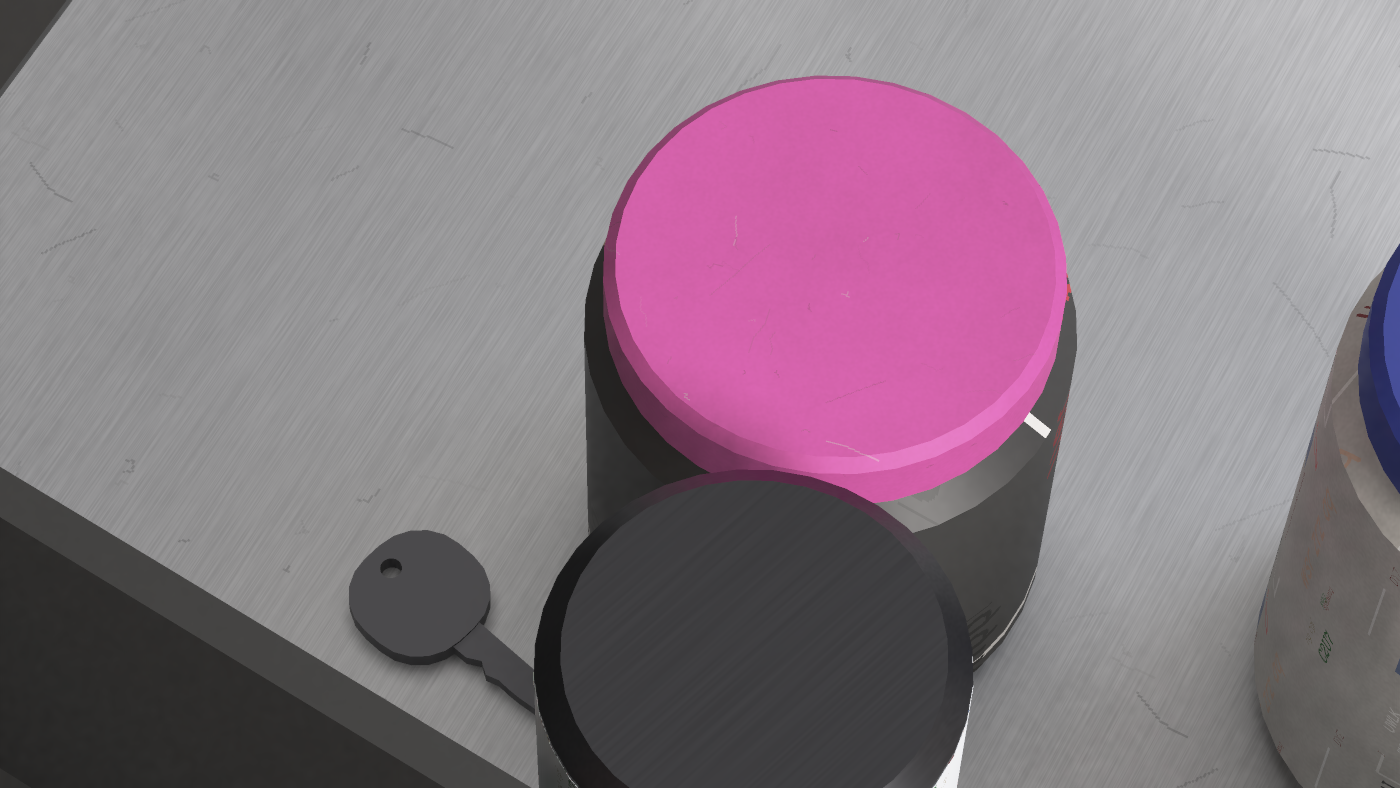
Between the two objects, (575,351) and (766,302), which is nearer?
(766,302)

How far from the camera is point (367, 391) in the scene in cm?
78.4

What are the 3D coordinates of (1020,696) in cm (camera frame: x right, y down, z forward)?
(5.8, 5.5, 75.5)

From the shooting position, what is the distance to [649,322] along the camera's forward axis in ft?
2.227

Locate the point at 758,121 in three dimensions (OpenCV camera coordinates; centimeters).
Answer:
(1.0, -4.6, 69.8)

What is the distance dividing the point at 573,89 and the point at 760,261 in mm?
142

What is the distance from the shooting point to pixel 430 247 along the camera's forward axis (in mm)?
799

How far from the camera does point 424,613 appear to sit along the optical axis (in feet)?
2.484

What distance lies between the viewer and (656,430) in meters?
0.684

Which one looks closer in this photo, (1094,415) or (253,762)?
(253,762)

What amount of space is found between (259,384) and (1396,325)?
233mm

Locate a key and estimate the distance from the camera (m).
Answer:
(434, 609), 0.757 m

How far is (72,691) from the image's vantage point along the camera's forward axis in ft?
2.237

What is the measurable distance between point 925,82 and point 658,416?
6.40 inches

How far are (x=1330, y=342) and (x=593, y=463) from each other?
0.511 feet

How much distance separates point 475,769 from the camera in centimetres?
61.5

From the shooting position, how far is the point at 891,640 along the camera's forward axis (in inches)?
24.58

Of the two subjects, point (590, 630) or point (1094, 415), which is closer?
point (590, 630)
